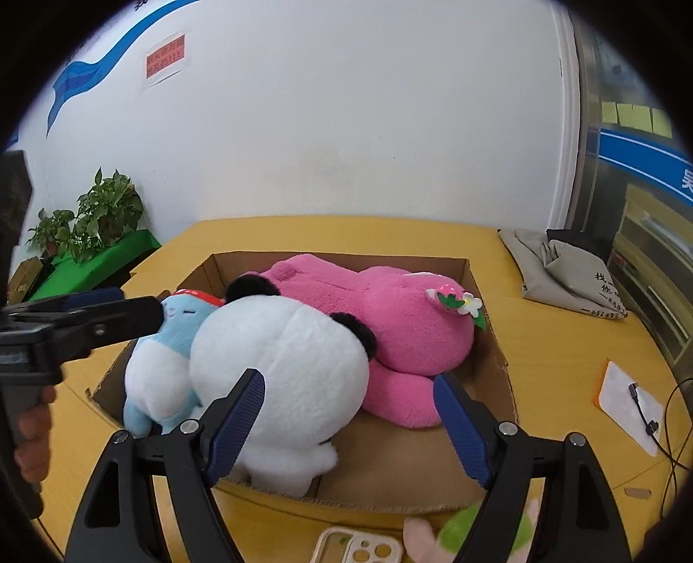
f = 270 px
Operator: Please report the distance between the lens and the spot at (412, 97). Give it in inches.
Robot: ~22.3 inches.
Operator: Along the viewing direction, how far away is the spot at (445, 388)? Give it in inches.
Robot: ~3.9 inches.
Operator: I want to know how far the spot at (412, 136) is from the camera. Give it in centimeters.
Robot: ~63.9 centimeters.
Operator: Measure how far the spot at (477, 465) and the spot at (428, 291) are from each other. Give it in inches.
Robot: ~8.1 inches.
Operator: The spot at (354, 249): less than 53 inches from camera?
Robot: Yes.
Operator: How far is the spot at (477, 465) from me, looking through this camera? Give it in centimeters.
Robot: ~6.5 centimeters.
